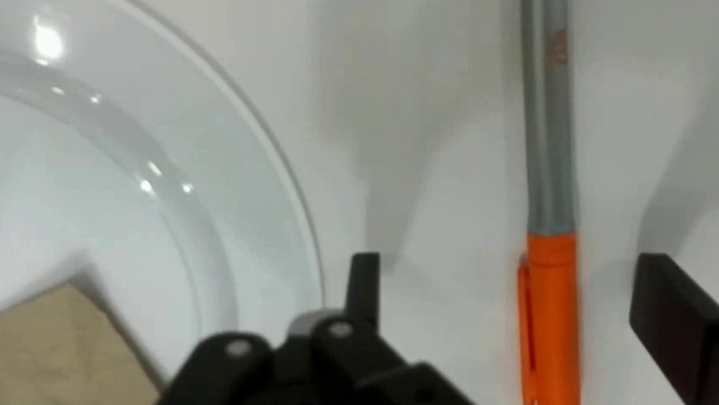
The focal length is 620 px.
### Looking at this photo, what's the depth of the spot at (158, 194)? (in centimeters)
15.8

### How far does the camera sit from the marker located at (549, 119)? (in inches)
5.6

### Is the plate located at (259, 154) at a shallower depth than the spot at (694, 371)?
no

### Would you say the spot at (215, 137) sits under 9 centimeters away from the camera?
no

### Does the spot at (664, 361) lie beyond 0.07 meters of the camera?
yes

